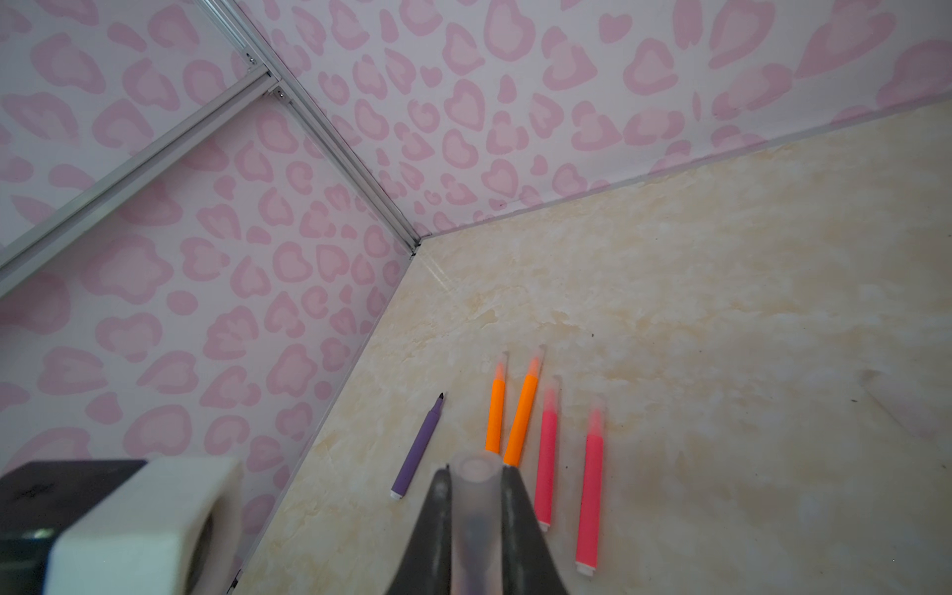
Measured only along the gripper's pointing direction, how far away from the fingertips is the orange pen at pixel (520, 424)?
Counting only the direction the gripper points, the orange pen at pixel (520, 424) is ahead of the jaw tips by 7.7 inches.
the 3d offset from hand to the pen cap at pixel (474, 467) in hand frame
The gripper-frame move from the fingertips to the pen cap at pixel (474, 467) is 0.0 inches right, 0.4 inches up and 0.1 inches back.
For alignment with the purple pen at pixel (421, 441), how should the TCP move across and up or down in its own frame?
Aligning the claw with the purple pen at pixel (421, 441) in gripper coordinates takes 2.4 inches left and 9.6 inches down.
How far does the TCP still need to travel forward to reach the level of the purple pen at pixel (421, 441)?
Depth-wise, along the approach, the purple pen at pixel (421, 441) lies in front of the fingers by 9.1 inches.
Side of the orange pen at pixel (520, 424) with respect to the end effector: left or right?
To bring the tool in line with the orange pen at pixel (520, 424), nudge it right.
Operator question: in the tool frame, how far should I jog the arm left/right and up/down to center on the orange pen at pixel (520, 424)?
In the gripper's own frame, pointing the fingers straight at the orange pen at pixel (520, 424) calls for a shift of 2.1 inches right and 7.1 inches down.
